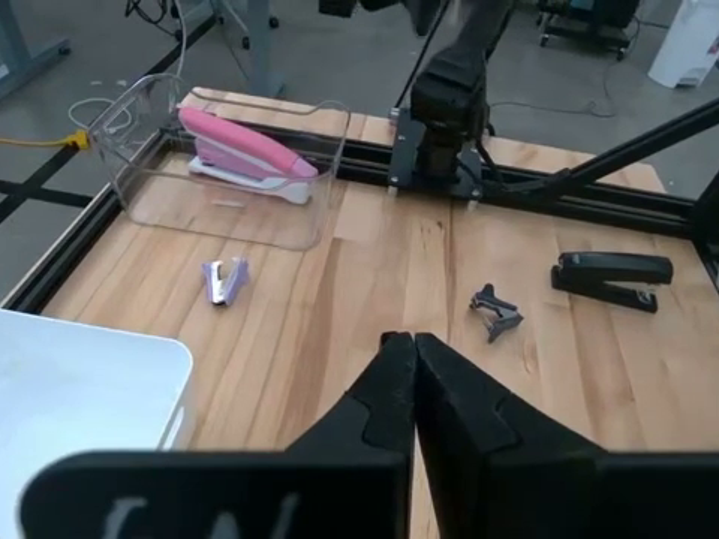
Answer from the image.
- the depth at the long pink stapler at pixel column 244, row 141?
- 23 inches.
- the depth at pixel column 538, row 86?
- 115 inches.
- the depth at pixel column 232, row 324?
- 19 inches.
- the depth at pixel column 635, row 381?
- 19 inches.
- the depth at pixel column 496, row 84?
- 114 inches.
- the depth at pixel column 601, row 214?
- 25 inches.
- Who is nearer to the camera, pixel column 214, row 273 or pixel column 571, row 71?
- Pixel column 214, row 273.
